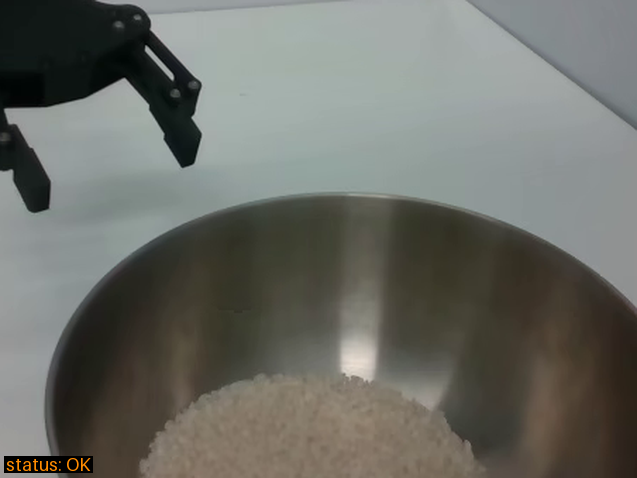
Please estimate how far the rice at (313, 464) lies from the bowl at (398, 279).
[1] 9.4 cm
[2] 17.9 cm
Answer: 1
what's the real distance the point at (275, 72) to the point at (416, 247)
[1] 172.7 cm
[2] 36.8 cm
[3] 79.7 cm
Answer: 2
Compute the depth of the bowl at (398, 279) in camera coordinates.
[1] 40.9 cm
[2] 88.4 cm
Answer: 1
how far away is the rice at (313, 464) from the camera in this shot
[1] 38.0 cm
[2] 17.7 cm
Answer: 1
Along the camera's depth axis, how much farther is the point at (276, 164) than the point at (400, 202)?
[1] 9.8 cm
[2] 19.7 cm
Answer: 2
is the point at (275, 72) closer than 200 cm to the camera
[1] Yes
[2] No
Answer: 1
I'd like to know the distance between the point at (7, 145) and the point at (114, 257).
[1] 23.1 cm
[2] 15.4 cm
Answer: 2
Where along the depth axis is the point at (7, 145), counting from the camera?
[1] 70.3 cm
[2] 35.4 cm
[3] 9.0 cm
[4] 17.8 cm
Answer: 2
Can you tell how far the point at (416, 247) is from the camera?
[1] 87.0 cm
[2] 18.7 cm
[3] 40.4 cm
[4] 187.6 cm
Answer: 3
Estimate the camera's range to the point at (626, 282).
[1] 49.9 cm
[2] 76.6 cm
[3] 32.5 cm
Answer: 1
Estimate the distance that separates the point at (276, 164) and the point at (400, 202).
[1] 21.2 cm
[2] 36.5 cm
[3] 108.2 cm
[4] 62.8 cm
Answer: 1
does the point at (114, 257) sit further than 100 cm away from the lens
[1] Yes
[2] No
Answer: 2
